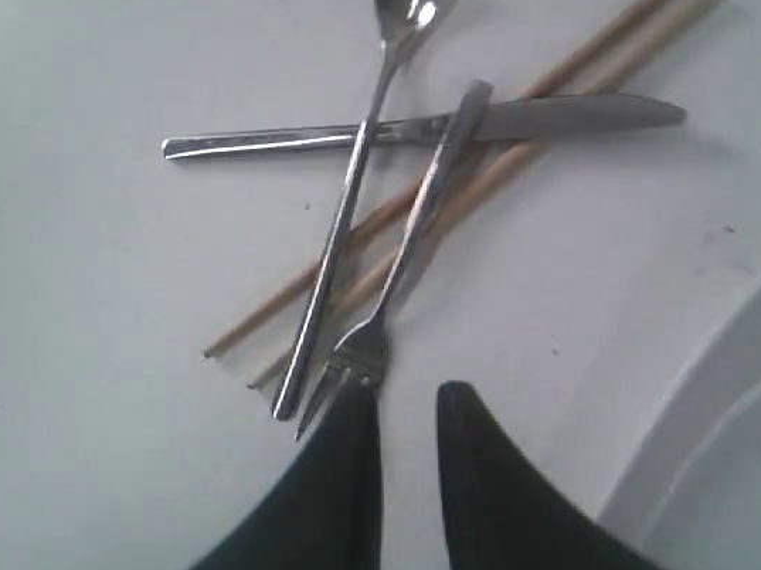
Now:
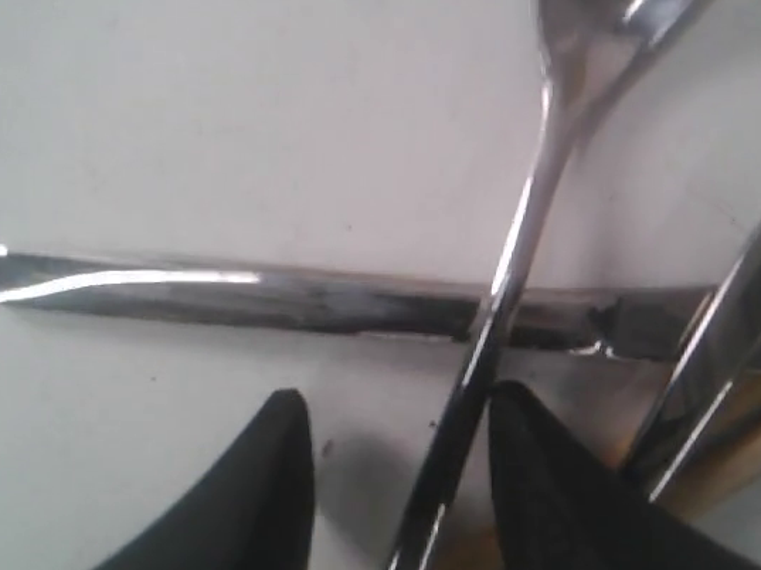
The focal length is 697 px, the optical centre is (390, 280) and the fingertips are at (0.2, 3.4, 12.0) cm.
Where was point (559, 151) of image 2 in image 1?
[390, 68]
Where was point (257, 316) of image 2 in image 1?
[273, 149]
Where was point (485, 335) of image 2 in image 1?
[360, 142]
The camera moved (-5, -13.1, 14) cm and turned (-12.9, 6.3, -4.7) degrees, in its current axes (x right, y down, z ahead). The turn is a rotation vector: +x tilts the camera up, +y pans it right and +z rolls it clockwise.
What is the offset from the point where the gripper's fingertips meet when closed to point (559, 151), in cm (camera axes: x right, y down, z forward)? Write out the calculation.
In image 1: (390, 68)
Lens distortion: small
Without the rotation = (390, 68) rotated by (12.9, -6.3, 4.7) degrees = (335, -124)
Parallax in y = -124 - 151 = -275 px
Pixels from centre = -124 - 280 = -404 px
Depth = (focal length * move down - pixels from centre * move ahead) / parallax = (697 * (-13.1) - (-404) * 14) / (-275) = (-9130.7 - (-5656)) / (-275) = -3474.7 / (-275) = 12.6 cm
Right of the camera = (x - centre x) * depth / focal length = (559 - 390) * 12.6 / 697 = 3.1 cm
Down from the camera = (y - centre y) * depth / focal length = (151 - 280) * 12.6 / 697 = -2.3 cm
From the fingertips = (right, down, depth) - fingertips = (3.1, -2.3, 12.6) - (0.2, 3.4, 12.0) = (2.9, -5.7, 0.6) cm
If I closed now, would that point be between the fingertips? no
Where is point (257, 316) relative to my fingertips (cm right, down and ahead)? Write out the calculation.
In image 1: (273, 149)
Lens distortion: small
Without the rotation = (273, 149) rotated by (12.9, -6.3, 4.7) degrees = (199, -43)
Parallax in y = -43 - 316 = -359 px
Pixels from centre = -43 - 280 = -323 px
Depth = (focal length * move down - pixels from centre * move ahead) / parallax = (697 * (-13.1) - (-323) * 14) / (-359) = (-9130.7 - (-4522)) / (-359) = -4608.7 / (-359) = 12.8 cm
Right of the camera = (x - centre x) * depth / focal length = (257 - 390) * 12.8 / 697 = -2.4 cm
Down from the camera = (y - centre y) * depth / focal length = (316 - 280) * 12.8 / 697 = 0.7 cm
From the fingertips = (right, down, depth) - fingertips = (-2.4, 0.7, 12.8) - (0.2, 3.4, 12.0) = (-2.6, -2.7, 0.8) cm
If I closed now, would that point be between the fingertips? no
